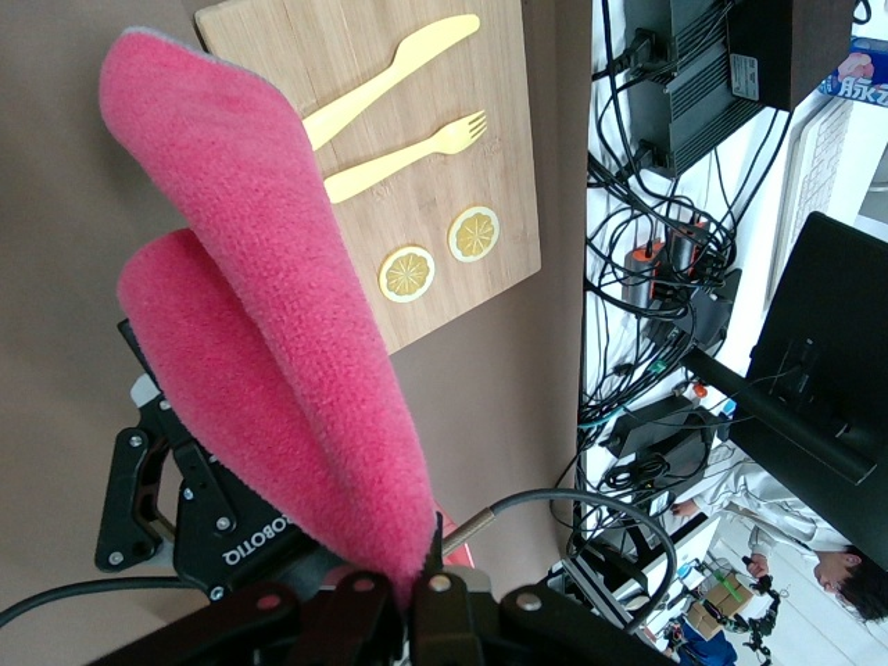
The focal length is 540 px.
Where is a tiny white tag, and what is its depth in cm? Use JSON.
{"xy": [744, 68], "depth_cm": 52.0}
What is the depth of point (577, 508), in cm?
106.2
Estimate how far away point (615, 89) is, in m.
0.515
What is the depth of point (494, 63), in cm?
43.7
